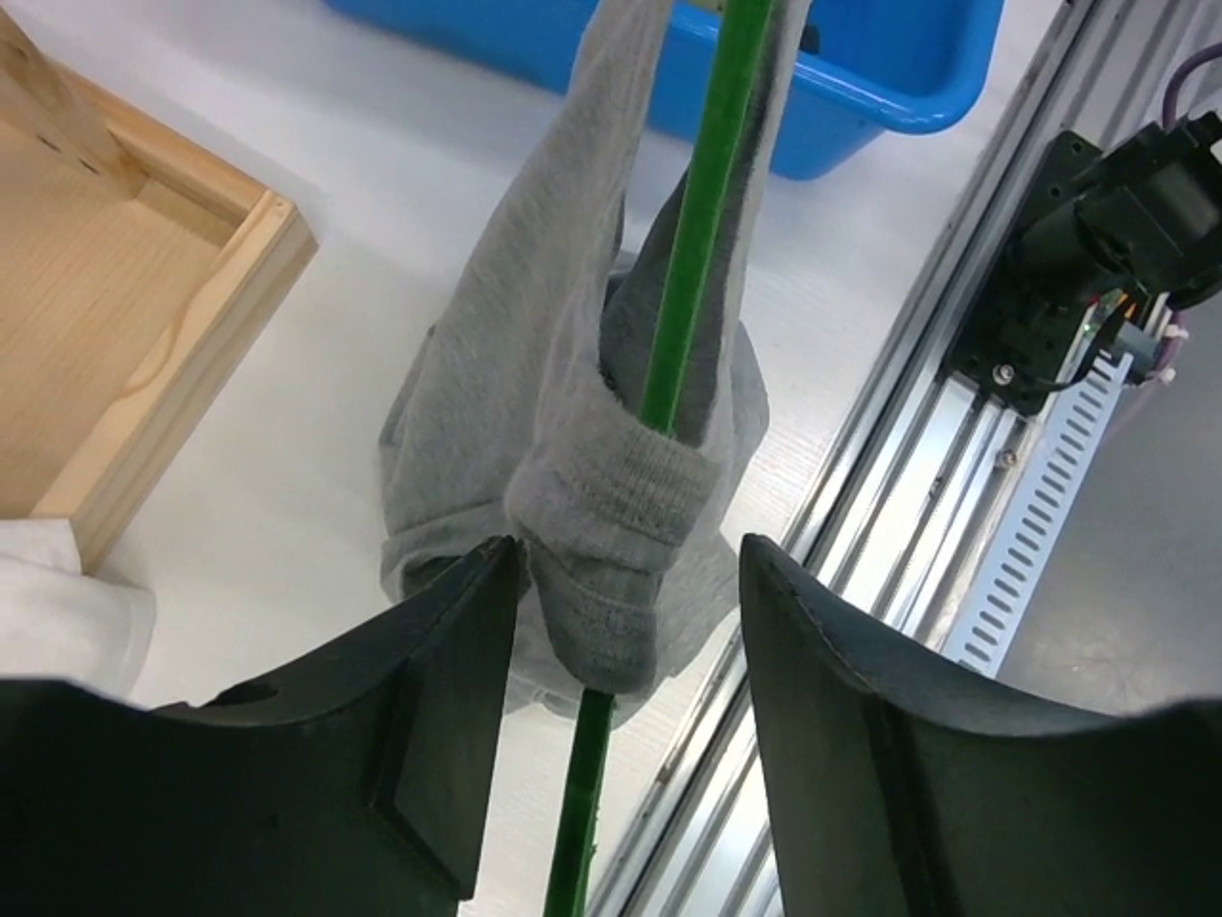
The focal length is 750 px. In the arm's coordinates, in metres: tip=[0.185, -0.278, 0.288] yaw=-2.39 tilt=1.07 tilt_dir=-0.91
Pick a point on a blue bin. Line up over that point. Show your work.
Blue bin: at (902, 65)
Spot straight below the gripper: (625, 555)
Gap right in the image ≈ 0.184 m
Gap up in the image ≈ 0.281 m
Image right, in the arm's axes = (cos(yaw), sin(yaw)) = (cos(-2.39), sin(-2.39)) = (-0.731, -0.683)
Image up, in the arm's axes = (-sin(yaw), cos(yaw)) = (0.683, -0.731)
Move = gap right × image right + gap up × image up = 0.184 × (-0.731, -0.683) + 0.281 × (0.683, -0.731) = (0.057, -0.331) m
New position = tip + move = (0.185, -0.278) + (0.057, -0.331) = (0.242, -0.609) m
Distance to move = √(0.057² + (-0.331)²) = 0.336 m
Lined up before moving (within 0.02 m)? 0.336 ≥ 0.02, so no
